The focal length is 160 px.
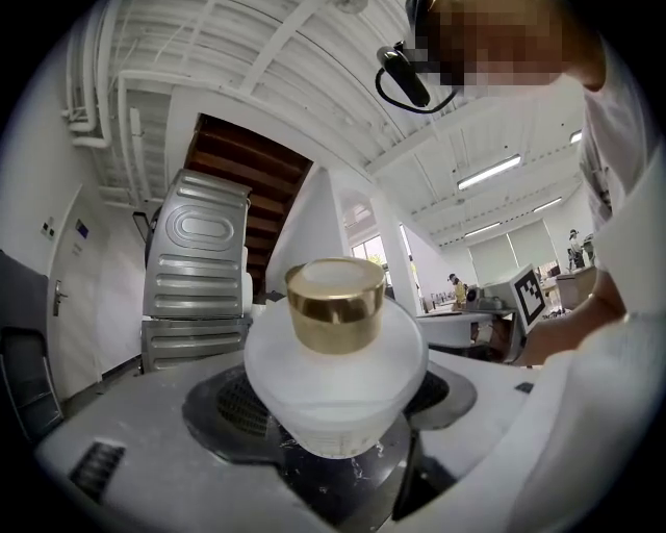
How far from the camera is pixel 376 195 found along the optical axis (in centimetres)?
213.3

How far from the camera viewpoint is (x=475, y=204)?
297.6cm

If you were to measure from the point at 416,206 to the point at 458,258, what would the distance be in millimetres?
4014

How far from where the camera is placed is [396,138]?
1.54 meters

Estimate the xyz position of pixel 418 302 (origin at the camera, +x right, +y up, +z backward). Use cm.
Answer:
(101.6, -43.4, -171.5)

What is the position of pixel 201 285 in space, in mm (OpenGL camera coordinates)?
(-623, -93, -608)

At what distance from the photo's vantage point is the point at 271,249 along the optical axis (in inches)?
84.82

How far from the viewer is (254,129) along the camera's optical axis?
1.03m

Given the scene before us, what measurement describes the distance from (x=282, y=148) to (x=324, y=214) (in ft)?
3.09

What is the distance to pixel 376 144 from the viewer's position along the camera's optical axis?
161.2 cm

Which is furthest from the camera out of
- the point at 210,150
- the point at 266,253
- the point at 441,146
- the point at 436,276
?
the point at 436,276

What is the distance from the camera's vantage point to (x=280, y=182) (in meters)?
1.69

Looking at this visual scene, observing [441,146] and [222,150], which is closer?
[222,150]

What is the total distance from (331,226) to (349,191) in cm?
94.3

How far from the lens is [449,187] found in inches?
95.51

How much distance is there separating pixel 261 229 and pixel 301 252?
0.64 metres

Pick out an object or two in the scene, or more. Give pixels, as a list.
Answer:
- bottle [335, 386]

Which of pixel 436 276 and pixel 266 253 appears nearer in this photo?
pixel 266 253
